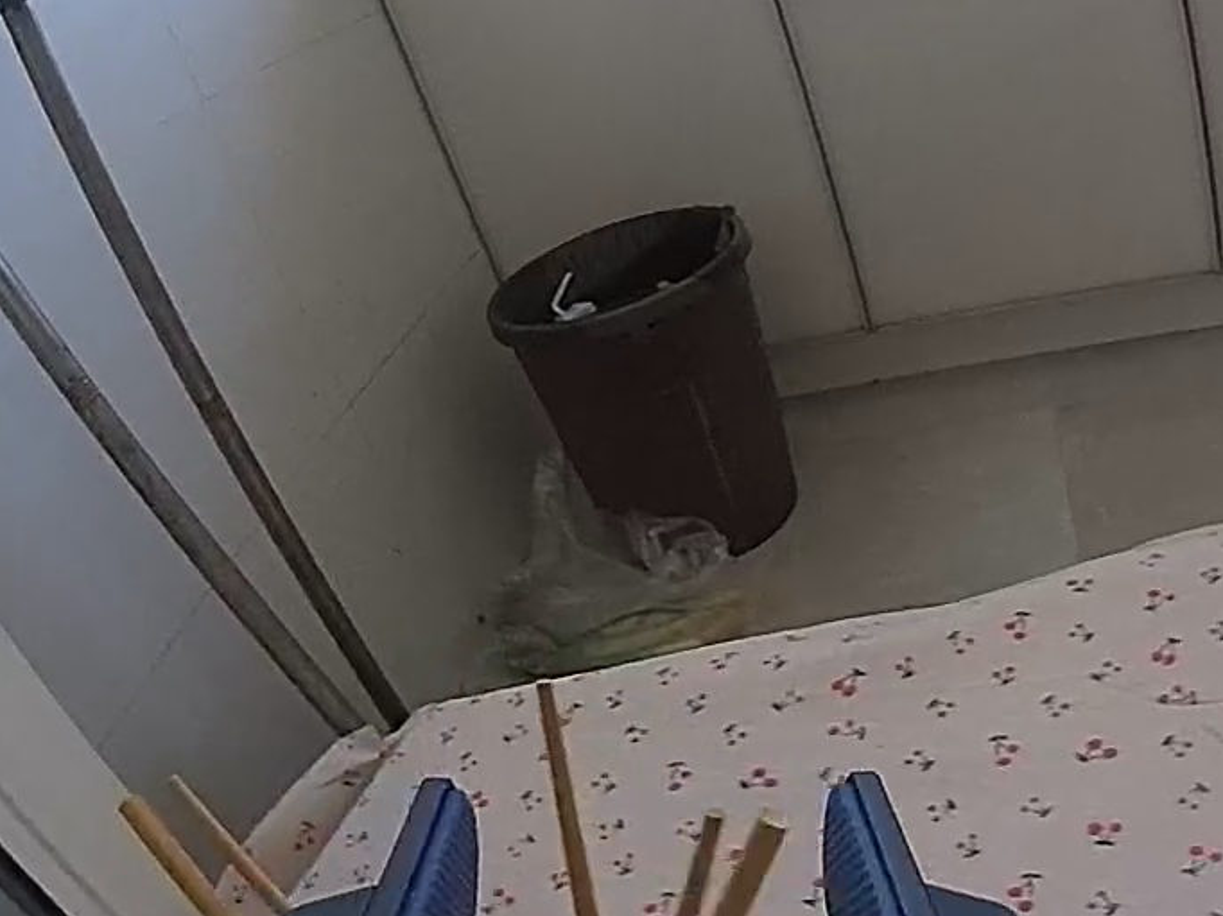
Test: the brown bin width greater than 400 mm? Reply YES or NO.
NO
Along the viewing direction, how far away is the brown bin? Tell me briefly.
Roughly 980 mm.
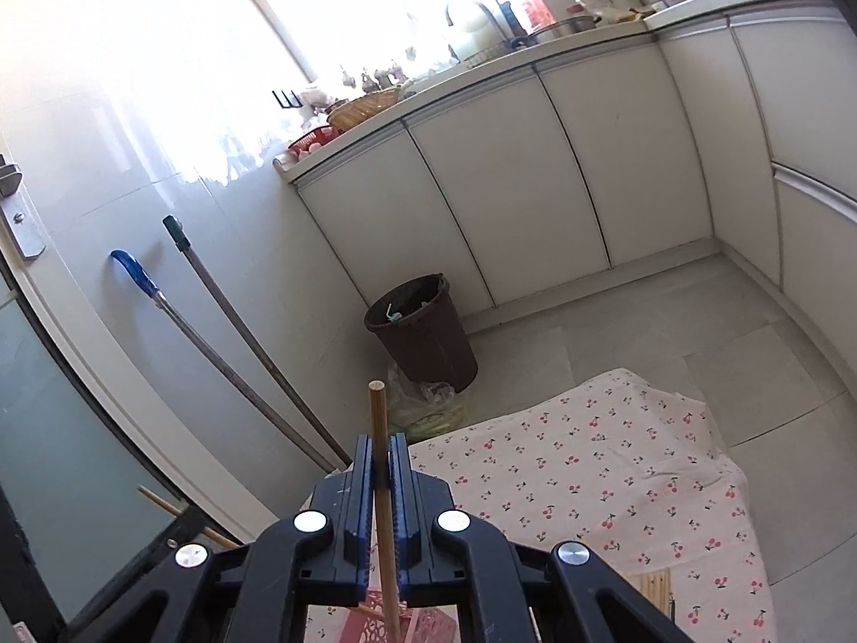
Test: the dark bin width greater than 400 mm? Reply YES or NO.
NO
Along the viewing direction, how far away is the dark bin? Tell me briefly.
Roughly 1015 mm.
